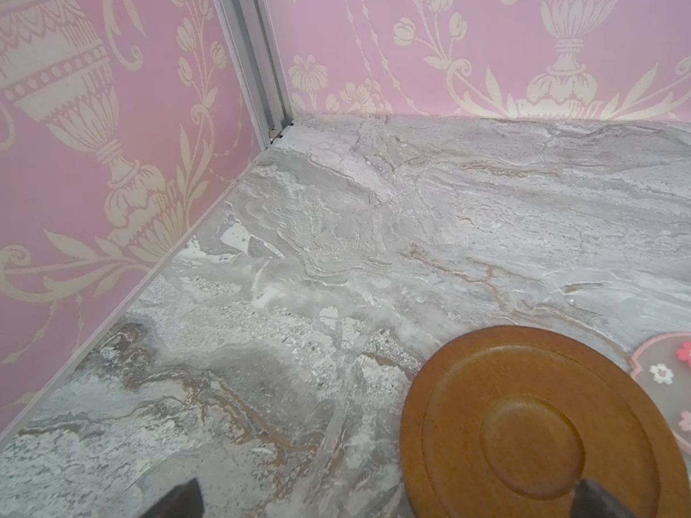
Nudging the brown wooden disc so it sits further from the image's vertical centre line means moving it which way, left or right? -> right
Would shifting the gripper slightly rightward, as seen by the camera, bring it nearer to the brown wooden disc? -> yes
